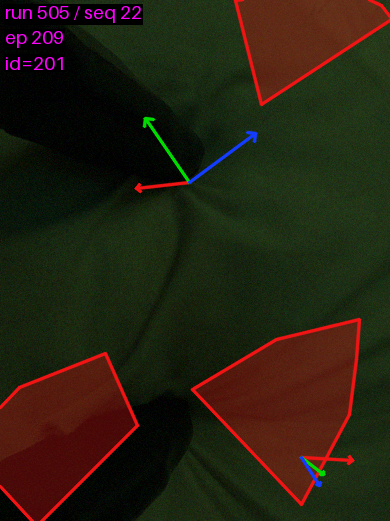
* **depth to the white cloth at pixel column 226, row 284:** 8.7 cm.
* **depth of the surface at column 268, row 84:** 9.4 cm.
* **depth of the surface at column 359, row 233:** 9.2 cm.
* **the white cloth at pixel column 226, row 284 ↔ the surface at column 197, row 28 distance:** 7.0 cm.
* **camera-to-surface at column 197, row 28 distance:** 9.1 cm.
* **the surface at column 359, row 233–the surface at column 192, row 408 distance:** 6.9 cm.
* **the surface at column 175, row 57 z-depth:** 9.0 cm.
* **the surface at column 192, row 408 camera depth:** 9.9 cm.
